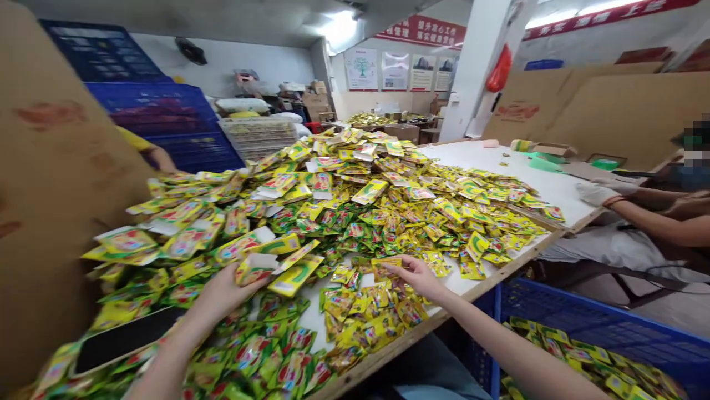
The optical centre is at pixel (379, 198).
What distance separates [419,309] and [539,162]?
1.368 m

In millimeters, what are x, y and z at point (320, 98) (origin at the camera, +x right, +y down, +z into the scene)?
(-1276, -2875, 3839)

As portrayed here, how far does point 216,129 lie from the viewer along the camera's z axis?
1440mm

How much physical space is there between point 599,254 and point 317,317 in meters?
1.078

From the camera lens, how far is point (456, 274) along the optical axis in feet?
1.507

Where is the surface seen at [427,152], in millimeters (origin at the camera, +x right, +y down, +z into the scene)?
(386, -489, 1419)

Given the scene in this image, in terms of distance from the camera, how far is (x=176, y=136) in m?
1.309

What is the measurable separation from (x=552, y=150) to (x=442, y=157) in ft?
6.518

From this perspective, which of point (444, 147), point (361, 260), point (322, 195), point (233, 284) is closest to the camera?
point (233, 284)

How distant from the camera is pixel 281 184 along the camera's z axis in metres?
0.471

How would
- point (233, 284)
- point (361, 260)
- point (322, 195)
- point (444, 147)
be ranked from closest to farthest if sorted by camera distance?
1. point (233, 284)
2. point (361, 260)
3. point (322, 195)
4. point (444, 147)

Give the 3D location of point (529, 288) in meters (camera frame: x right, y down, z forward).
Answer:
(0.586, 0.463, 0.688)

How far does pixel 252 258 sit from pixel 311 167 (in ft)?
1.088

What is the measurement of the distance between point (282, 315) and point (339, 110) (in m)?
4.711

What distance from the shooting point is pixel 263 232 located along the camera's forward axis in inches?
17.39

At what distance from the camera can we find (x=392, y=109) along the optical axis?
3.957 meters

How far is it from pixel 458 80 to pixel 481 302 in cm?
215.3

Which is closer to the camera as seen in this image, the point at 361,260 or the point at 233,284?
the point at 233,284

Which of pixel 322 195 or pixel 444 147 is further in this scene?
pixel 444 147

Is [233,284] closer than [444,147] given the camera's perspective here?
Yes

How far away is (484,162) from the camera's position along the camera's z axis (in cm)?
131.3

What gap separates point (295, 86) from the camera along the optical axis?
3646 millimetres

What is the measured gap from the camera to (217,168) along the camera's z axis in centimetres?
146.4
